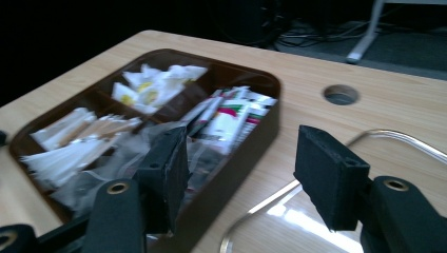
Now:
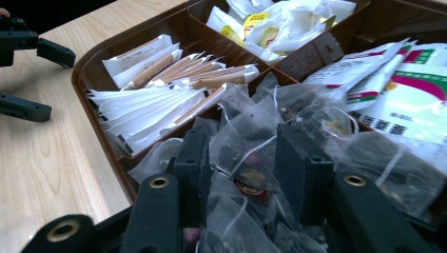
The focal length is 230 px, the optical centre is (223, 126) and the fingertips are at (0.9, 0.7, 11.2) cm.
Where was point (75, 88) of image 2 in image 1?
[11, 158]
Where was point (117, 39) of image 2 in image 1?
[45, 116]
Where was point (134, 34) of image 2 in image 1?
[59, 110]
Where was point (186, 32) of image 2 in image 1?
[99, 102]
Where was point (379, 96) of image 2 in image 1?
[209, 121]
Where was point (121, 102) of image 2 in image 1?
[48, 158]
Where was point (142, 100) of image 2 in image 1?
[64, 153]
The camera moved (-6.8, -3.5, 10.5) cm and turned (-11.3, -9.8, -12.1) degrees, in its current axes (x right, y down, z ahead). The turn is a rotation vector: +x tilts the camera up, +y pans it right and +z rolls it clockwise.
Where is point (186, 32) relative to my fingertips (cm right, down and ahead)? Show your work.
Match in image 1: (99, 102)
Lens distortion: small
Without the rotation = (99, 102) rotated by (11.3, 9.8, 12.1) degrees = (153, 37)
Parallax in x = 153 - 186 = -33 px
Pixels from centre = 153 - 223 = -70 px
Depth = (focal length × move right - pixels from centre × move ahead) / parallax = (230 × (-6.8) - (-70) × 10.5) / (-33) = (-1564 - (-735)) / (-33) = -829 / (-33) = 25.1 cm
Right of the camera = (x - centre x) × depth / focal length = (186 - 223) × 25.1 / 230 = -4.0 cm
Down from the camera = (y - centre y) × depth / focal length = (32 - 126) × 25.1 / 230 = -10.3 cm
From the fingertips = (right, down, depth) - fingertips = (-4.0, -10.3, 25.1) - (0.9, 0.7, 11.2) = (-4.9, -11.0, 13.9) cm
Between the fingers? no
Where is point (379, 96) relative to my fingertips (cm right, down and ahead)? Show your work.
Match in image 1: (209, 121)
Lens distortion: small
Without the rotation = (209, 121) rotated by (11.3, 9.8, 12.1) degrees = (255, 76)
Parallax in x = 255 - 379 = -124 px
Pixels from centre = 255 - 223 = 32 px
Depth = (focal length × move right - pixels from centre × move ahead) / parallax = (230 × (-6.8) - 32 × 10.5) / (-124) = (-1564 - 336) / (-124) = -1900 / (-124) = 15.3 cm
Right of the camera = (x - centre x) × depth / focal length = (379 - 223) × 15.3 / 230 = 10.4 cm
Down from the camera = (y - centre y) × depth / focal length = (96 - 126) × 15.3 / 230 = -2.0 cm
From the fingertips = (right, down, depth) - fingertips = (10.4, -2.0, 15.3) - (0.9, 0.7, 11.2) = (9.5, -2.7, 4.1) cm
Between the fingers? no
